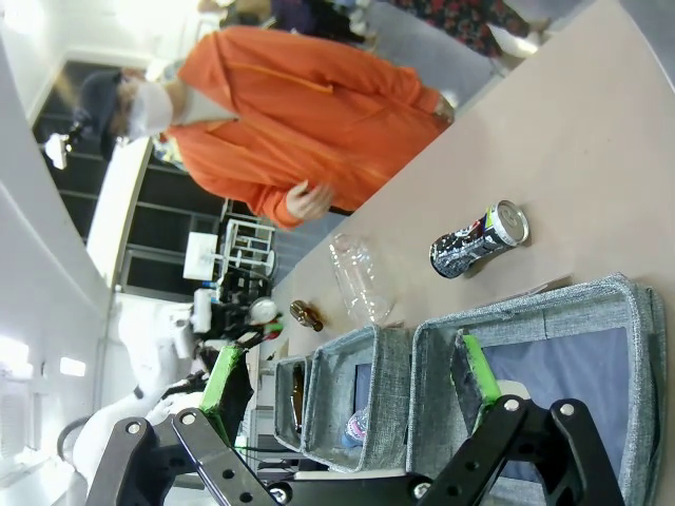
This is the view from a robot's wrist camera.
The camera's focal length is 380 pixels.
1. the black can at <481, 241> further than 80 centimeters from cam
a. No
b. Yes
a
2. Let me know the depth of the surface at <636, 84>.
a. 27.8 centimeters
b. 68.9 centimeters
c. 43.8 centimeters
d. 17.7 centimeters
a
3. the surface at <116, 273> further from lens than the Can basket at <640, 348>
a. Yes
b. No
a
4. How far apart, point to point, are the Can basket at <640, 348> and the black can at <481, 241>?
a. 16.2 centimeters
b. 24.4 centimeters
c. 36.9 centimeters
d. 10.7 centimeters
b
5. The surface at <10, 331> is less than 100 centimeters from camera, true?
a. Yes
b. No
b
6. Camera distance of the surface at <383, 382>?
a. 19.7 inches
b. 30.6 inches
a
